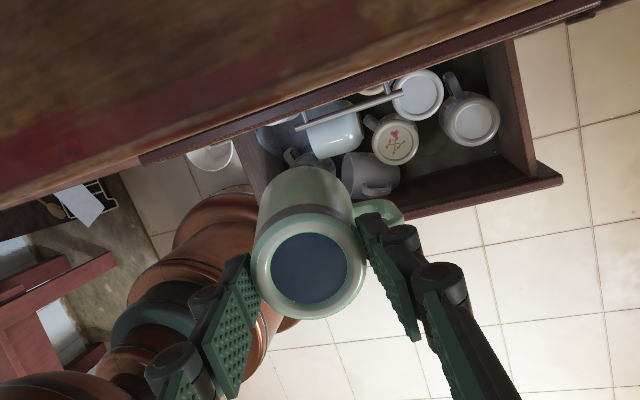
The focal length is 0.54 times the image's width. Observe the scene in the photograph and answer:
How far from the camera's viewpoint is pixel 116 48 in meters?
0.291

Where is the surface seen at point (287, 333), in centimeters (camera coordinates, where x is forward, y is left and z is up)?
(141.1, 13.0, -53.5)

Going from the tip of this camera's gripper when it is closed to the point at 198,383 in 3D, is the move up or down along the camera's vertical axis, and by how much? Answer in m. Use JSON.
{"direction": "down", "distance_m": 0.022}

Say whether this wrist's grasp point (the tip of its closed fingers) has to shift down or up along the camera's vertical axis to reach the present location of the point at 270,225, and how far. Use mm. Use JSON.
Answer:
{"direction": "up", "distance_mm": 22}

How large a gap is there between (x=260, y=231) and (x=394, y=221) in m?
0.077

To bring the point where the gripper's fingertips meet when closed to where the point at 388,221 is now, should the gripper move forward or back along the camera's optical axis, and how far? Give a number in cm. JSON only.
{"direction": "forward", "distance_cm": 3.3}

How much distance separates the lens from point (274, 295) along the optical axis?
169mm

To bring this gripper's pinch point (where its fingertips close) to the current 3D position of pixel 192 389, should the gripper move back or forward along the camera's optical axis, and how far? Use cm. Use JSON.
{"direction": "back", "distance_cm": 6.4}

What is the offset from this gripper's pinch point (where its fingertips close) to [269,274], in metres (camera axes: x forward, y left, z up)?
(0.002, 0.019, -0.002)

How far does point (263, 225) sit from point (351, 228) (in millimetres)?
44

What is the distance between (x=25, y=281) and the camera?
4.412ft

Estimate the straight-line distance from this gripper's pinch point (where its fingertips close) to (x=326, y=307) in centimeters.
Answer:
2.1

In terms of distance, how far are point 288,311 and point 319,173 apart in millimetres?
102

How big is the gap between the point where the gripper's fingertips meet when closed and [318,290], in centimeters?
1.2

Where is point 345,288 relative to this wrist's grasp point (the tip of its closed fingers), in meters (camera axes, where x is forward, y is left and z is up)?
(0.004, -0.017, -0.009)

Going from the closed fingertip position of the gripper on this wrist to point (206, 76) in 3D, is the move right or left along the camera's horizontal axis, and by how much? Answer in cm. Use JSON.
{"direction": "left", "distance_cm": 8.6}

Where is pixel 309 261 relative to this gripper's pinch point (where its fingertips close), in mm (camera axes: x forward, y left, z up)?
(2, 0, 5)

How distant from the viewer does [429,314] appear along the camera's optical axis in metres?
0.099

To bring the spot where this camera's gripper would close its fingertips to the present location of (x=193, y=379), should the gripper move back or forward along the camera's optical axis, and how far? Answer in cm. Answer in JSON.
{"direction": "back", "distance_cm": 6.0}

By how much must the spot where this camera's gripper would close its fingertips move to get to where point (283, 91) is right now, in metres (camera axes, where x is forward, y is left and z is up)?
(0.106, 0.023, 0.118)
